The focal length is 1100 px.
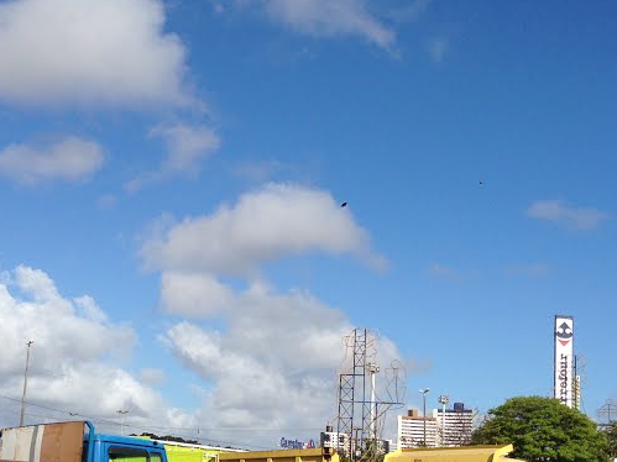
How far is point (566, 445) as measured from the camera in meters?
65.0

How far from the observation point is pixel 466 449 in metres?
19.4

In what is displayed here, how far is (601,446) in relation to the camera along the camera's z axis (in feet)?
221

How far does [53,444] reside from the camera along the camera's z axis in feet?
46.6

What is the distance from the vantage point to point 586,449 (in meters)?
65.5

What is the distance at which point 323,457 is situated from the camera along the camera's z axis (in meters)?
16.1

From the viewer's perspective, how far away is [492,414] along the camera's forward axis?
6867 cm
